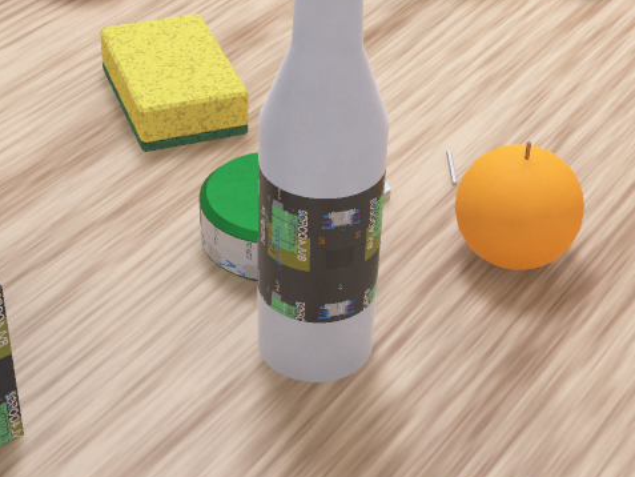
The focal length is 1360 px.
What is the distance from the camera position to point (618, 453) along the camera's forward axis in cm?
65.3

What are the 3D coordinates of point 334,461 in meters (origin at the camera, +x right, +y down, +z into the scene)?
(0.008, 0.106, 0.644)

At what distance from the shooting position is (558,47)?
0.960m

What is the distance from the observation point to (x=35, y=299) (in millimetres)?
729

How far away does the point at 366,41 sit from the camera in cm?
95.7

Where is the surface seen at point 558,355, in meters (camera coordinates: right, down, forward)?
(0.126, 0.061, 0.707)

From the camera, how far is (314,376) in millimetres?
683

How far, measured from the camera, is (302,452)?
0.648 meters

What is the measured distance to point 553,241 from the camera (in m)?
0.727

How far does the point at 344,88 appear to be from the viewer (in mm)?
593

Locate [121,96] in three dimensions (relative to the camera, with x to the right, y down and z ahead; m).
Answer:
(-0.125, -0.090, 0.869)

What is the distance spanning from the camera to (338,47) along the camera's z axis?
0.584 m
